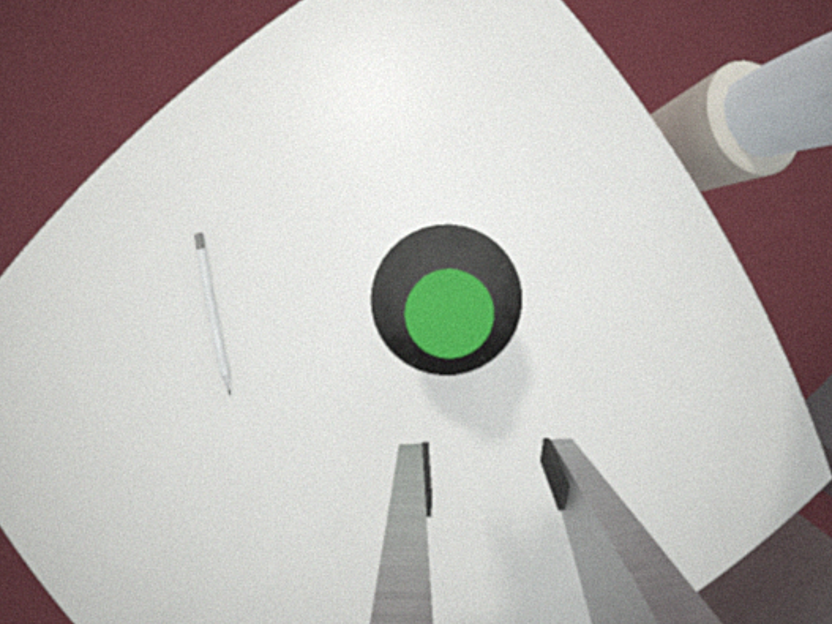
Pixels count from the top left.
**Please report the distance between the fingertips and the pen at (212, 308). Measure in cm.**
Roughly 29.3 centimeters.

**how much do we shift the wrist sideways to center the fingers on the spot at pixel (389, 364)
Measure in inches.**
Around 1.2 inches left.

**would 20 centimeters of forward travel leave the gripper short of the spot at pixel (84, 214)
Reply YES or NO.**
YES

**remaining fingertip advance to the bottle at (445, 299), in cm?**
7.0 centimeters from the fingertips.

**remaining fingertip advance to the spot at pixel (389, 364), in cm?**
Around 23.1 centimeters forward.

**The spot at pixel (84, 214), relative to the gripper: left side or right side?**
My answer: left.

